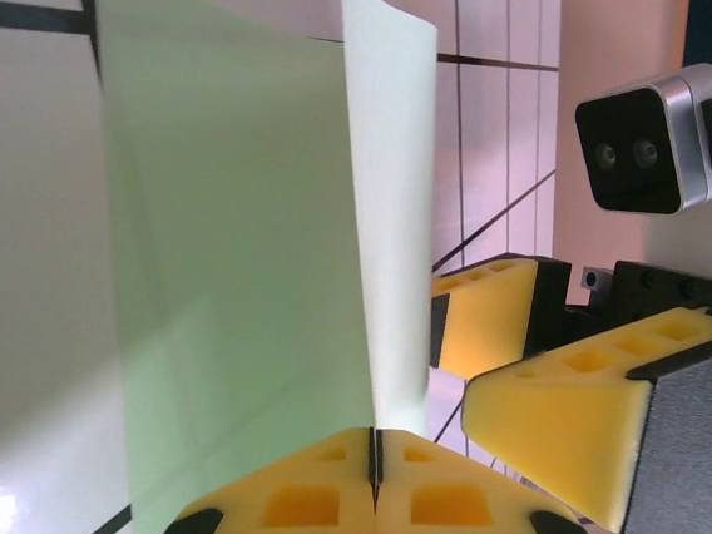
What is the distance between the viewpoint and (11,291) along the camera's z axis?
0.284 feet

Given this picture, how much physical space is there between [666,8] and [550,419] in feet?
1.787

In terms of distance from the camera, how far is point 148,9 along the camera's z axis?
0.104 m

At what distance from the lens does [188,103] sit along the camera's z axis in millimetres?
115

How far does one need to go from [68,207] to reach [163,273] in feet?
0.083

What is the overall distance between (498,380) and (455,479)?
0.163ft

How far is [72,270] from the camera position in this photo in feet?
0.312

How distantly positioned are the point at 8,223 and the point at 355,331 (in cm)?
12.4

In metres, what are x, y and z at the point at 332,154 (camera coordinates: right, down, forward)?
(-0.008, -0.037, 0.166)

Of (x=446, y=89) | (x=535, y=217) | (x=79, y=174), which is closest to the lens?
(x=79, y=174)

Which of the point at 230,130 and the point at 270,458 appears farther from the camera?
the point at 270,458

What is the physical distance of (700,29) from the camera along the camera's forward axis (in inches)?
19.06

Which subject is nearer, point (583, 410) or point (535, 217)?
point (583, 410)

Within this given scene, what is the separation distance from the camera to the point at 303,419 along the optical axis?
0.165 m

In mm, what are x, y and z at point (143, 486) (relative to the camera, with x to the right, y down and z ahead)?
(-48, 50, 113)

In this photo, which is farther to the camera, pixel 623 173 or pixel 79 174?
pixel 623 173

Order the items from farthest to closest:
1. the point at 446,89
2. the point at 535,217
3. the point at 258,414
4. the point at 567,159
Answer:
the point at 567,159, the point at 535,217, the point at 446,89, the point at 258,414

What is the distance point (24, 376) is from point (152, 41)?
0.071 metres

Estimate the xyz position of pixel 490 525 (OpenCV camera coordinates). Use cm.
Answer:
(1.7, 3.2, 6.1)

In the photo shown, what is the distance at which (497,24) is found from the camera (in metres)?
0.308

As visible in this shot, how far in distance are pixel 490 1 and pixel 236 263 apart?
252 millimetres

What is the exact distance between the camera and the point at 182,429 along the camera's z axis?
0.121 m

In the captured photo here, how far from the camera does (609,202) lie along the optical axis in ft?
0.548
